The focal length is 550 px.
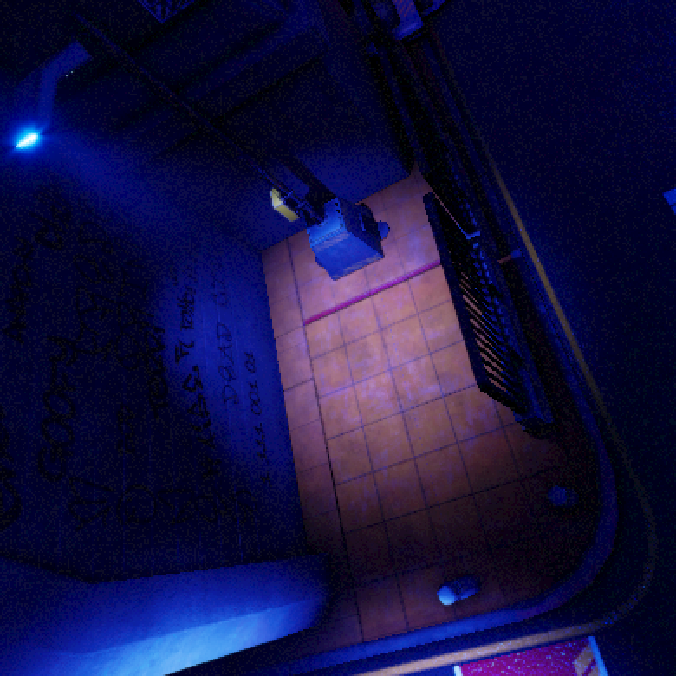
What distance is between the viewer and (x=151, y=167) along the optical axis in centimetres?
842

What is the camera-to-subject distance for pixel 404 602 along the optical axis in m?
8.11

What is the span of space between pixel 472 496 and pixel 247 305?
4.86 m

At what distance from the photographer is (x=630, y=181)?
26.2ft

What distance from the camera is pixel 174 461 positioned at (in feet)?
23.7

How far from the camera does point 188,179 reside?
882 cm

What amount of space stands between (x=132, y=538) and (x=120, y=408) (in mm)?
1397

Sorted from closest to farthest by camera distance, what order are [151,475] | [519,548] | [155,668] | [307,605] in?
[155,668] → [151,475] → [519,548] → [307,605]

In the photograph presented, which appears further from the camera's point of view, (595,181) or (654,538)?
(595,181)

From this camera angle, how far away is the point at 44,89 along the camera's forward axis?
4.41 meters

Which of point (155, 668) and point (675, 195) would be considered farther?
point (675, 195)

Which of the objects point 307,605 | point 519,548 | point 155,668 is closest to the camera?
point 155,668

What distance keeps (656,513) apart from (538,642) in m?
2.16

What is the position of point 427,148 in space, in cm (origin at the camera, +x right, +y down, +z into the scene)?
(122, -261, 720)

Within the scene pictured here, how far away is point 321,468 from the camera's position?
9.24m

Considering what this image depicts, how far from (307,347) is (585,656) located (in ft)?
19.0

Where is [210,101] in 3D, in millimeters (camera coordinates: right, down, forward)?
(-1693, -3182, 7115)

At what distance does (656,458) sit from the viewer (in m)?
7.10

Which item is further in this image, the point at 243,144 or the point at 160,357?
the point at 243,144

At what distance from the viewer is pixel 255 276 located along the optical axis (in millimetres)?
10594

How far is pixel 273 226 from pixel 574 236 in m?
5.39

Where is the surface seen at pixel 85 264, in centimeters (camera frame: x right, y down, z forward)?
(-311, -97, 700)

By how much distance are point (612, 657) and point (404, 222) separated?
6670 mm
